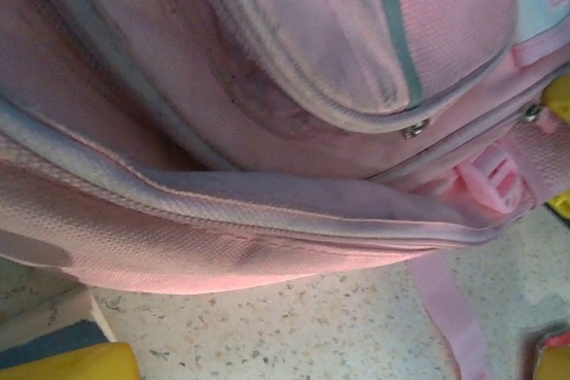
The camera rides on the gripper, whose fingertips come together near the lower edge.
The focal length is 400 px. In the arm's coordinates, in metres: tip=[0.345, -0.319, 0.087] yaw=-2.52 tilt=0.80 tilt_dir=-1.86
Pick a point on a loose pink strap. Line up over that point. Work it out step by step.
Loose pink strap: at (453, 334)
Spot straight below the gripper: (215, 309)
Offset right in the picture ≈ 0.143 m
Offset up in the picture ≈ -0.035 m
Picture right, in the arm's axes = (cos(yaw), sin(yaw)) = (cos(-2.52), sin(-2.52)) = (-0.813, -0.582)
Picture up, in the arm's axes = (-sin(yaw), cos(yaw)) = (0.582, -0.813)
Move = offset right × picture right + offset up × picture up = 0.143 × (-0.813, -0.582) + (-0.035) × (0.582, -0.813) = (-0.137, -0.055) m
Goal = tip + move = (0.345, -0.319) + (-0.137, -0.055) = (0.208, -0.374) m
Length of the move = √((-0.137)² + (-0.055)²) = 0.148 m
Lined up already (within 0.02 m)? 0.148 ≥ 0.02, so no
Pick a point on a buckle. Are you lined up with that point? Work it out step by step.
Buckle: at (494, 179)
Spot straight below the gripper: (215, 309)
Offset right in the picture ≈ 0.124 m
Offset up in the picture ≈ 0.051 m
Picture right, in the arm's axes = (cos(yaw), sin(yaw)) = (cos(-2.52), sin(-2.52)) = (-0.813, -0.582)
Picture up, in the arm's axes = (-sin(yaw), cos(yaw)) = (0.582, -0.813)
Move = offset right × picture right + offset up × picture up = 0.124 × (-0.813, -0.582) + 0.051 × (0.582, -0.813) = (-0.071, -0.114) m
Goal = tip + move = (0.345, -0.319) + (-0.071, -0.114) = (0.274, -0.433) m
Length of the move = √((-0.071)² + (-0.114)²) = 0.134 m
Lined up (within 0.02 m)? 0.134 ≥ 0.02, so no
